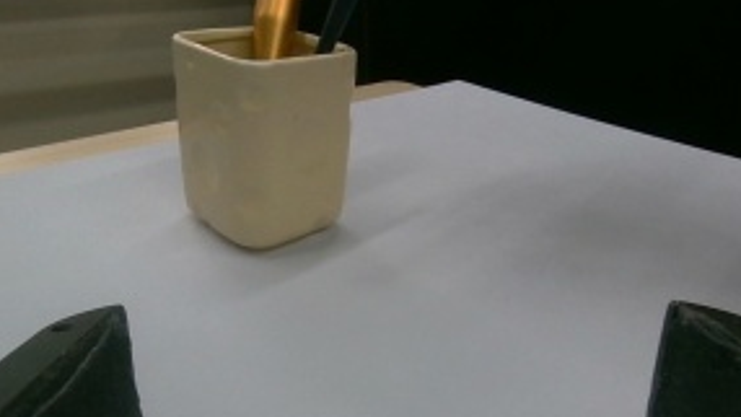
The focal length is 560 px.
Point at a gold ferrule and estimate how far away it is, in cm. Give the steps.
Location: (278, 22)
Edges: (255, 23), (296, 23)
Span in the image = 296 − 255 = 41 px
True span ≈ 2.4 cm
Distance = focal length × true span ÷ span in the image = 560 × 2.4 ÷ 41 = 32.8 cm
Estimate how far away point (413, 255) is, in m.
0.34
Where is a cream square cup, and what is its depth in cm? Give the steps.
Location: (262, 110)
Edges: (264, 60), (264, 247)
Span in the image = 247 − 60 = 187 px
True span ≈ 10.1 cm
Distance = focal length × true span ÷ span in the image = 560 × 10.1 ÷ 187 = 30.2 cm
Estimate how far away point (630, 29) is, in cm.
85.6
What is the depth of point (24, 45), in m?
1.30
